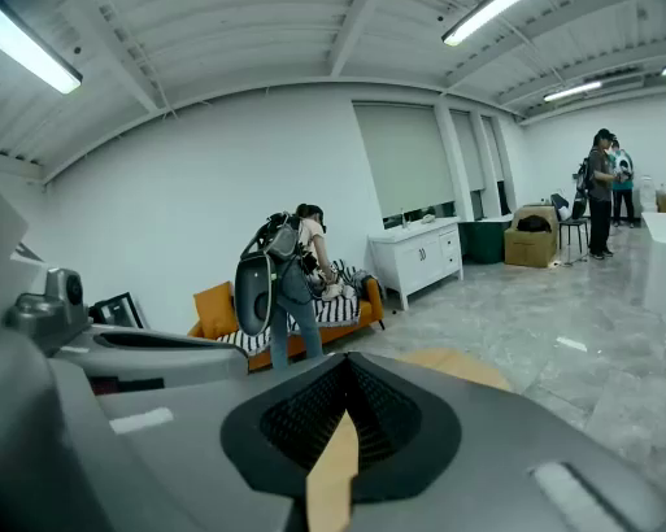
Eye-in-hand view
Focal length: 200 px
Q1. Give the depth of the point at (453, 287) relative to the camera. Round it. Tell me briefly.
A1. In camera coordinates, the point at (453, 287) has a depth of 207 centimeters.

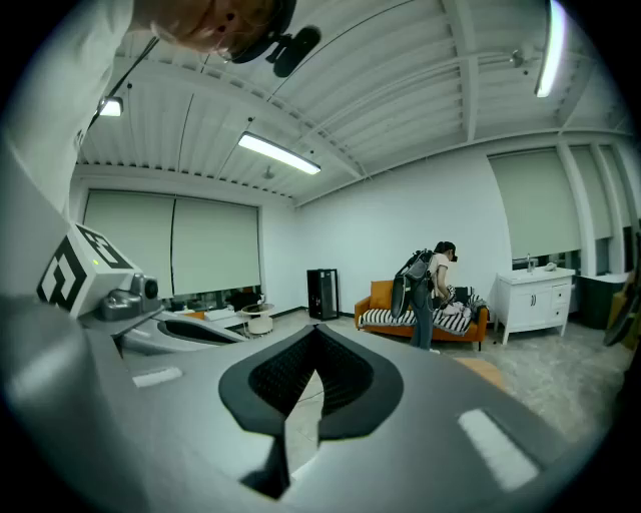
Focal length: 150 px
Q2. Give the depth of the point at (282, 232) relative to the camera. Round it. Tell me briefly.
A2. In camera coordinates, the point at (282, 232) has a depth of 361 centimeters.

